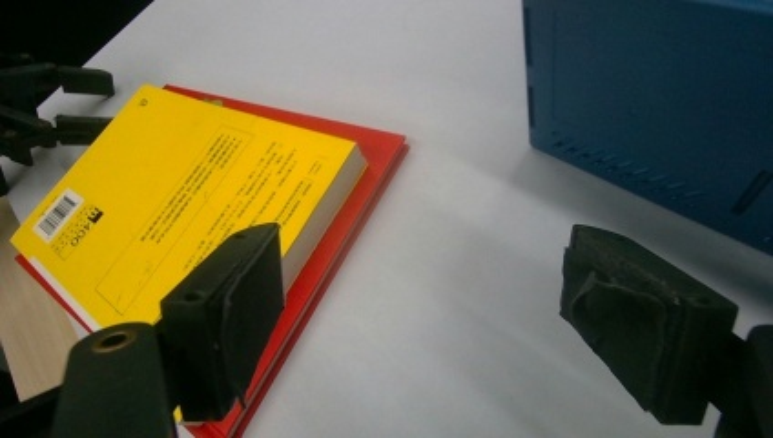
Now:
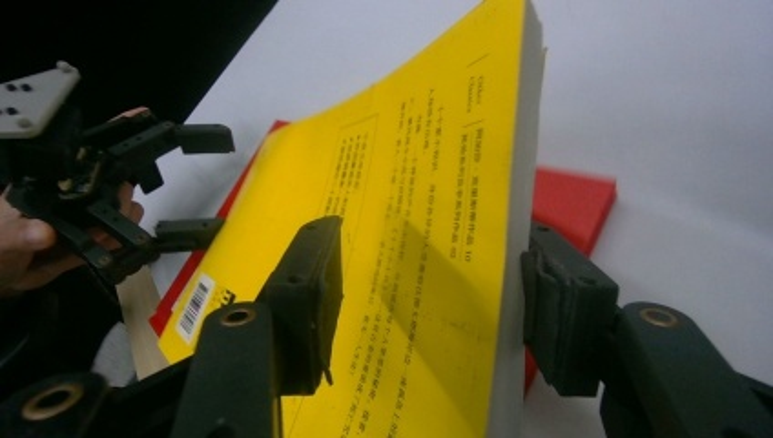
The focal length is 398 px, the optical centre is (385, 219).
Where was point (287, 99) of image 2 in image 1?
[177, 68]
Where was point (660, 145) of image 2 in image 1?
[438, 117]
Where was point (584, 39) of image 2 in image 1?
[408, 44]
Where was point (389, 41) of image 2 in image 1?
[273, 28]
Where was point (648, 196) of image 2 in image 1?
[425, 148]
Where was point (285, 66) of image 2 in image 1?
[178, 38]
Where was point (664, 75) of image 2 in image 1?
[449, 74]
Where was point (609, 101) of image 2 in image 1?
[416, 87]
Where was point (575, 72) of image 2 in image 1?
[399, 66]
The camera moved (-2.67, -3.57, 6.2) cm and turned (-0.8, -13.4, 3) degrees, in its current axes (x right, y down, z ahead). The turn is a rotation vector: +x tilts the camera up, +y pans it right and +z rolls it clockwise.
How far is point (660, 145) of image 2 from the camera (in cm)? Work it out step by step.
Match in image 1: (438, 117)
Lens distortion: small
With the camera's turn undone = (438, 117) rotated by (0.8, 13.4, -3) degrees = (532, 99)
Shift in x = 532 - 660 = -128 px
Pixels from centre = 532 - 385 = 147 px
Depth = (focal length × move right - pixels from centre × move ahead) / shift = (398 × (-2.67) - 147 × 6.2) / (-128) = (-1062.66 - 911.4) / (-128) = -1974.06 / (-128) = 15.4 cm
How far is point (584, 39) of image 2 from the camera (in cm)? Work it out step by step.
Match in image 1: (408, 44)
Lens distortion: small
With the camera's turn undone = (408, 44) rotated by (0.8, 13.4, -3) degrees = (495, 27)
Shift in x = 495 - 584 = -89 px
Pixels from centre = 495 - 385 = 110 px
Depth = (focal length × move right - pixels from centre × move ahead) / shift = (398 × (-2.67) - 110 × 6.2) / (-89) = (-1062.66 - 682) / (-89) = -1744.66 / (-89) = 19.6 cm
